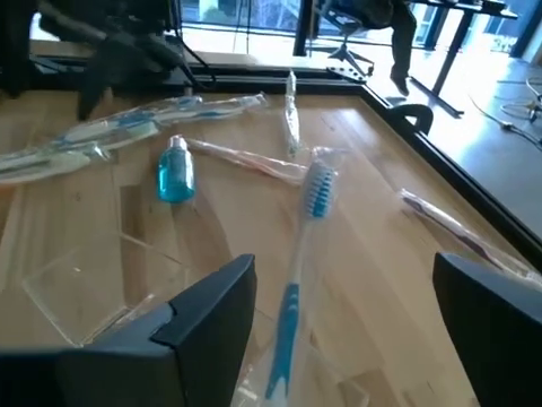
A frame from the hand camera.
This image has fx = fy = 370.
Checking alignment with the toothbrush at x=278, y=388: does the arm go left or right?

left

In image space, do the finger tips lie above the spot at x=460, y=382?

yes

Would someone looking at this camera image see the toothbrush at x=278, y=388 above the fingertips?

no

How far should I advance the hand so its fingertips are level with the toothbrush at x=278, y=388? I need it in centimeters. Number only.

4.7

